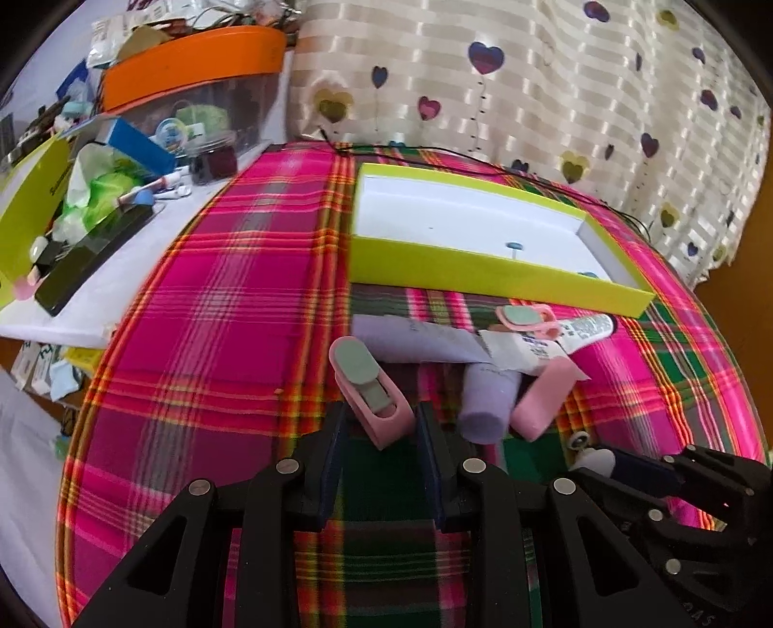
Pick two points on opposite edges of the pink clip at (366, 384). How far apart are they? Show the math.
Real size ≈ 5.1 cm
Endpoints: (338, 339), (400, 438)
Apparent size = √((400 - 338)² + (438 - 339)²) = 117 px
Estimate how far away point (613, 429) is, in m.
0.138
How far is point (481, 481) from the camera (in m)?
0.070
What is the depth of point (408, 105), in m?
0.427
